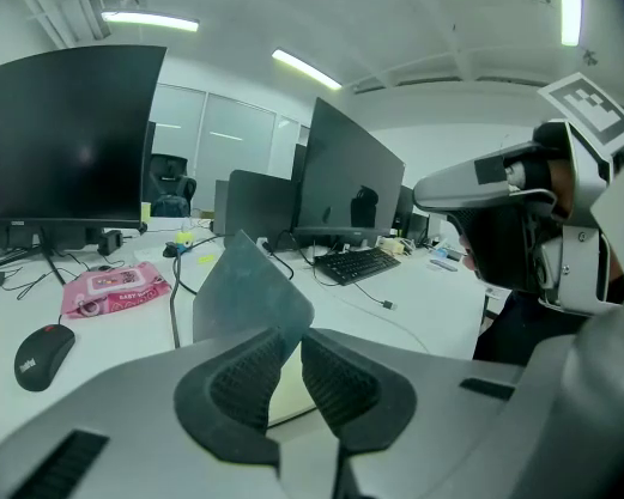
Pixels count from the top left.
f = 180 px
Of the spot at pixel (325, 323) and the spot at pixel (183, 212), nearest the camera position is the spot at pixel (325, 323).
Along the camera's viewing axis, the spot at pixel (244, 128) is 2.60 metres out.
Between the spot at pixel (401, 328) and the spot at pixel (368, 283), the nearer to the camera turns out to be the spot at pixel (401, 328).
